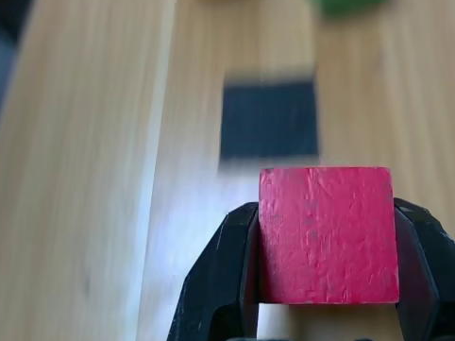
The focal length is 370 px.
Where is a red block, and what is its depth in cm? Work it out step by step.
Pixel: (326, 235)
Endpoints: (328, 166), (328, 303)
Size in pixels = 303 − 166 = 137 px
Real size ≈ 4.1 cm
Distance = focal length × real size ÷ size in pixels = 370 × 4.1 ÷ 137 = 11.1 cm
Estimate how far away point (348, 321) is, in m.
0.149
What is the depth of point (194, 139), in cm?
18.8
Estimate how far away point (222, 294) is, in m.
0.082
